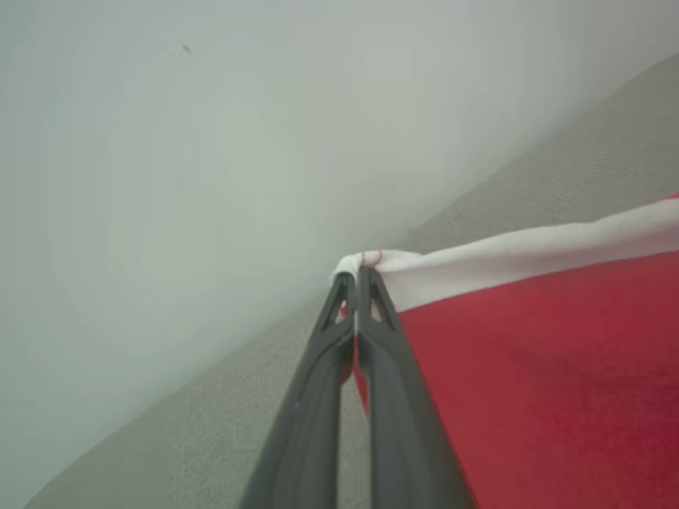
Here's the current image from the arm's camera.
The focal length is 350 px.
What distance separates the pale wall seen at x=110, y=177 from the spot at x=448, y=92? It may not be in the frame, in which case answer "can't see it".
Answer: 453 millimetres
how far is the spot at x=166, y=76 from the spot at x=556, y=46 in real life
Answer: 586 millimetres
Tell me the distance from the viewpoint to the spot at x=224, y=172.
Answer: 422 millimetres
